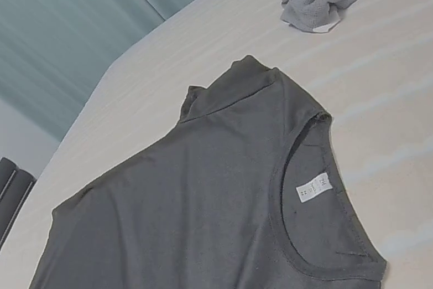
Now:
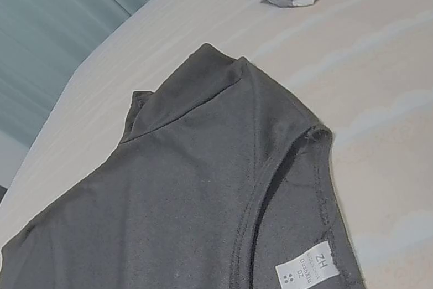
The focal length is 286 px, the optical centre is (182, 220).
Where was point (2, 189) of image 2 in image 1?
[26, 173]
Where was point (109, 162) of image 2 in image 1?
[167, 137]
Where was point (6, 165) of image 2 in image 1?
[32, 152]
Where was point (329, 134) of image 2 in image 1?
[329, 117]
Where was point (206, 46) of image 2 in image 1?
[248, 57]
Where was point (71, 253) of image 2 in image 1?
[135, 203]
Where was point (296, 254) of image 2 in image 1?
[308, 181]
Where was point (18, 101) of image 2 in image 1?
[48, 91]
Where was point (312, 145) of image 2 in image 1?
[319, 123]
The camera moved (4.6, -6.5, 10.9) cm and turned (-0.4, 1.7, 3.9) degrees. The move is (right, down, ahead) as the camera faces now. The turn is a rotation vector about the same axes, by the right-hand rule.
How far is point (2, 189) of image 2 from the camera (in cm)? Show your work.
Same point in image 1: (26, 173)
Lens distortion: too large to triangulate
Depth by eye ≈ 218.5 cm
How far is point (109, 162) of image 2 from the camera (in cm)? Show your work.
Same point in image 1: (167, 137)
Lens distortion: small
Without the rotation = (167, 137) rotated by (0.4, -1.7, -3.9) degrees = (153, 136)
Parallax in x = 153 - 109 = 44 px
Pixels from centre = 153 - 182 = -29 px
Depth = (focal length * move right - pixels from centre * move ahead) / parallax = (286 * 4.6 - (-29) * 10.9) / 44 = (1315.6 - (-316.1)) / 44 = 1631.7 / 44 = 37.1 cm
